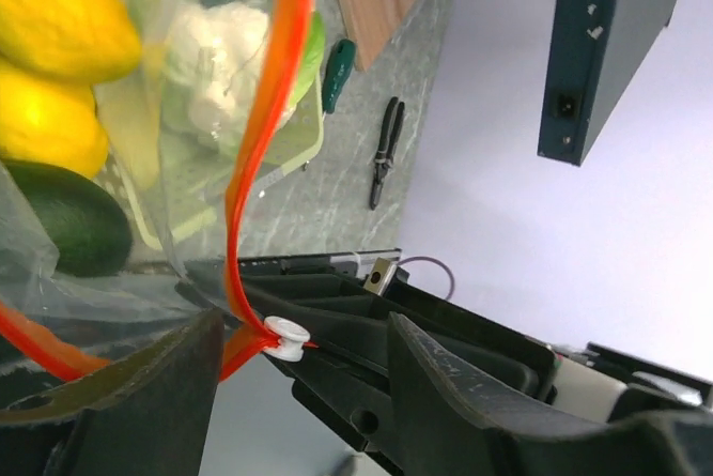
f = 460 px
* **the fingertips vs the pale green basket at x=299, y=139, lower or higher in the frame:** lower
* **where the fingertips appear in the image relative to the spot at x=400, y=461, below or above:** above
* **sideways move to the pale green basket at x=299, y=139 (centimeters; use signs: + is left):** 1.8
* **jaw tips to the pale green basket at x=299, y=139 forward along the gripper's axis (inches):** 10.9
